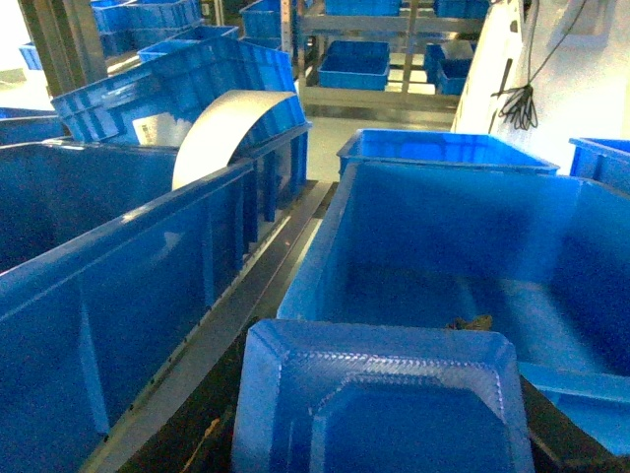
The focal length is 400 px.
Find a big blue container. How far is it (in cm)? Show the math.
Position in the image: (340, 398)
Edges: (239, 396), (521, 396)
Span in pixels = 521 - 239 = 282 px
True span ≈ 4.6 cm
Distance from the camera = focal length × true span / span in pixels = 400 × 4.6 / 282 = 6.5 cm
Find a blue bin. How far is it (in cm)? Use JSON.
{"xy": [423, 148], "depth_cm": 97.3}
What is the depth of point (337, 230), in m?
0.309
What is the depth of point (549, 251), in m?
0.555
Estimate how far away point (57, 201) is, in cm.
60.9
